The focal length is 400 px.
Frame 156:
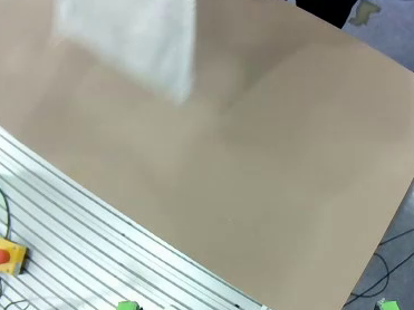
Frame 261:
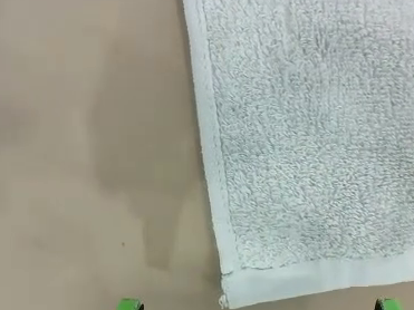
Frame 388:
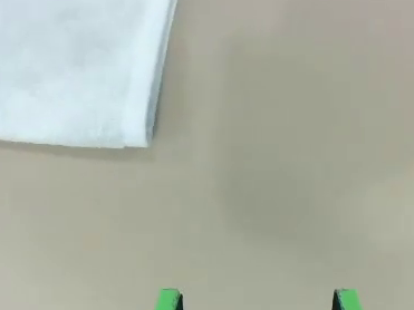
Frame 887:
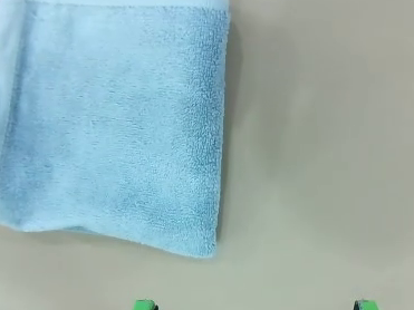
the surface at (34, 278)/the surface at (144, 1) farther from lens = surface at (34, 278)
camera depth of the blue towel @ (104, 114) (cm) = 26.3
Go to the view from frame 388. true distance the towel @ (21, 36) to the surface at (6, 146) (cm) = 9.1
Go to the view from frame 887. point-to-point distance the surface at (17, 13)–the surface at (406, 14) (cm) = 26.2
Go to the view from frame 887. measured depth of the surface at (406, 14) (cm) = 23.0
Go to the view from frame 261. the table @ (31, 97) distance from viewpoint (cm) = 13.6
